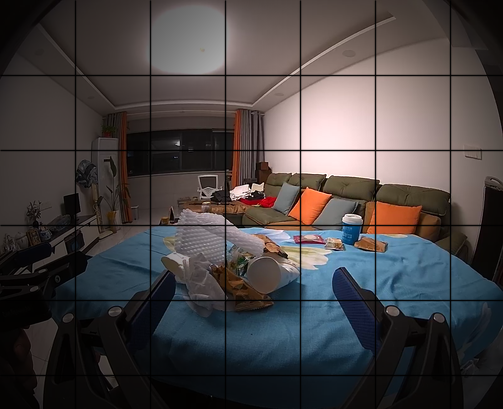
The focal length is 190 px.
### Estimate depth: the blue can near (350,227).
The depth of the blue can near (350,227) is 0.46 m.

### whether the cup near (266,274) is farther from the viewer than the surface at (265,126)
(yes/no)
no

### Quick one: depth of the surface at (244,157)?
The surface at (244,157) appears at a camera distance of 3.82 m.

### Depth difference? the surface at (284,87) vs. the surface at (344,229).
Measured from the camera, the surface at (284,87) sits behind the surface at (344,229) by 2.10 m.

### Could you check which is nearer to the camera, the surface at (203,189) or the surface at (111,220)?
Comparing the surface at (203,189) and the surface at (111,220), the smaller distance from the camera belongs to the surface at (111,220).

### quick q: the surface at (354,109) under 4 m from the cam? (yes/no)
yes

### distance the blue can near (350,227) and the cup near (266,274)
Taking depth into account, the blue can near (350,227) and the cup near (266,274) are 0.31 m apart.

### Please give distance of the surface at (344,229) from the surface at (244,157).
Measured in 3D, the distance from the surface at (344,229) to the surface at (244,157) is 3.61 m.

